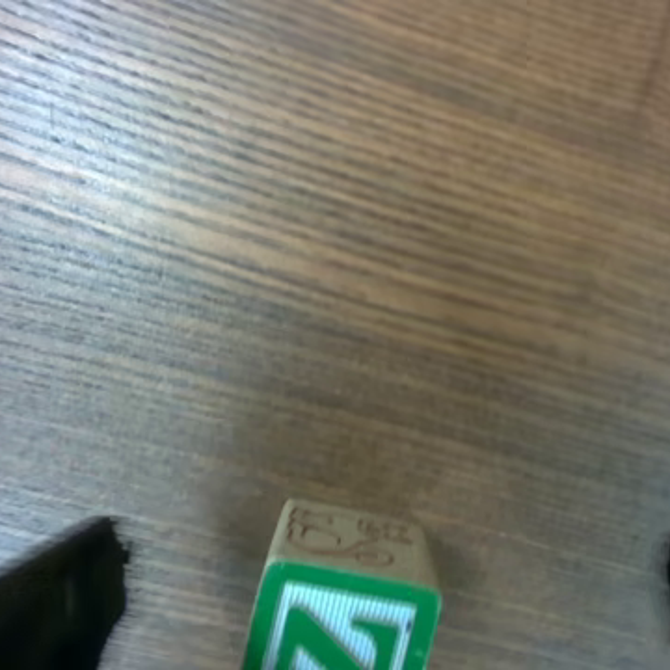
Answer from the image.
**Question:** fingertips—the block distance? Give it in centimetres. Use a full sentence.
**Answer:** Measured from the fingertips, the block is 1.3 cm away.

